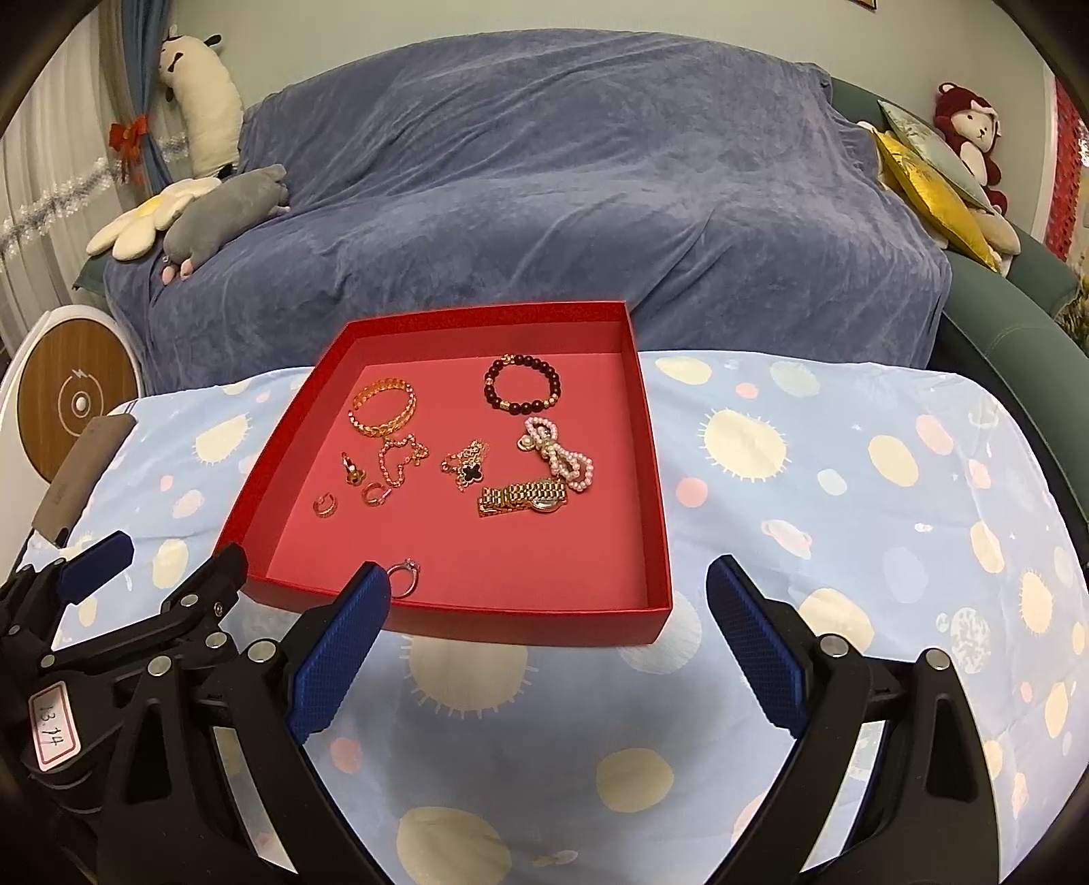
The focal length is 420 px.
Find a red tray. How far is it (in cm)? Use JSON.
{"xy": [651, 492], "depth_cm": 19.9}
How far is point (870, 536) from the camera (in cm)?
20.7
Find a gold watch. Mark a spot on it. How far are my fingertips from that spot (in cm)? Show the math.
Where the fingertips would meet: pixel (548, 557), depth ~ 12.9 cm
Gold watch: pixel (521, 499), depth ~ 24.0 cm
Forward = object depth - fingertip depth = 24.0 - 12.9 = 11.1 cm
Right of the fingertips ~ -1.5 cm
Down from the fingertips ~ -0.4 cm
Straight-line distance = sqrt(forward**2 + right**2 + down**2) = sqrt(11.1**2 + (-1.5)**2 + (-0.4)**2) = 11.2 cm
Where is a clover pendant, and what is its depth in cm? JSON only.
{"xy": [467, 467], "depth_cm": 26.6}
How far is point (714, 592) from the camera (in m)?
0.102
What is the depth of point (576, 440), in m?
0.278
